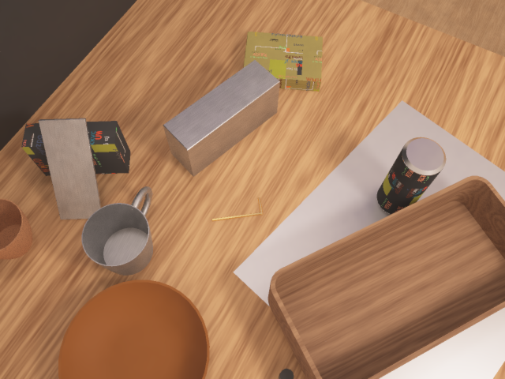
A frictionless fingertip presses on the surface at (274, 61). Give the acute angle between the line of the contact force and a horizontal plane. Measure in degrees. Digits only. 90
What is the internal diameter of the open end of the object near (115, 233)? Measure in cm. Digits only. 8.1
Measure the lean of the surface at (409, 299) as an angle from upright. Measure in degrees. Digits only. 90
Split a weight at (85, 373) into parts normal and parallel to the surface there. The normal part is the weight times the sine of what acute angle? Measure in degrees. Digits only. 54
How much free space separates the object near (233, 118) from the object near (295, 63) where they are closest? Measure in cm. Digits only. 1.1
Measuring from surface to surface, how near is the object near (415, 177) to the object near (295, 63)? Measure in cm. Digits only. 19.0
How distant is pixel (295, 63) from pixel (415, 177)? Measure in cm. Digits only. 29.8
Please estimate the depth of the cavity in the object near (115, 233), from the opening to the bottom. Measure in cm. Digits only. 6.7
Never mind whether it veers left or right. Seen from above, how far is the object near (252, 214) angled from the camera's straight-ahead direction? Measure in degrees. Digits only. 81
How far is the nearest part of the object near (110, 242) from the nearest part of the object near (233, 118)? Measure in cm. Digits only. 6.5
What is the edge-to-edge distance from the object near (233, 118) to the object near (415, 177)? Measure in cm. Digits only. 19.9
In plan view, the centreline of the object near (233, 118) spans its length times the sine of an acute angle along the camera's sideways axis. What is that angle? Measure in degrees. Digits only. 47
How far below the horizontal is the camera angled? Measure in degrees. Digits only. 65
